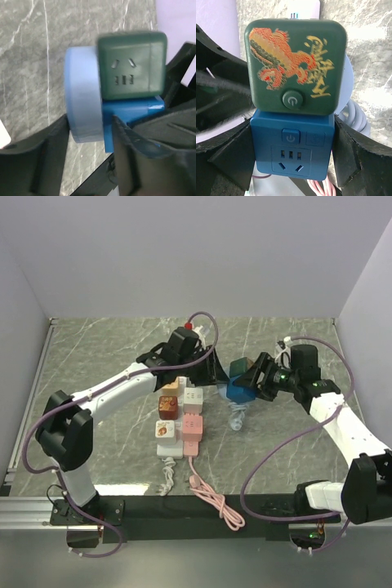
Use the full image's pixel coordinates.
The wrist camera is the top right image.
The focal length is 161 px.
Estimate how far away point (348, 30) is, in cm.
28.4
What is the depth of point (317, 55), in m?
0.087
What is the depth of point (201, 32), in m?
0.189
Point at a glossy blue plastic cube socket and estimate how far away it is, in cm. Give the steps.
Pixel: (292, 163)
Opposite edges: (253, 142), (331, 147)
Apparent size = √((331 - 253)² + (147 - 142)²) = 78 px
True size ≈ 5.7 cm
Distance from the camera = focal length × true size / apparent size = 161 × 5.7 / 78 = 11.8 cm
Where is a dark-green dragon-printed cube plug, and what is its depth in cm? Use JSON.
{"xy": [295, 65], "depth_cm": 9.1}
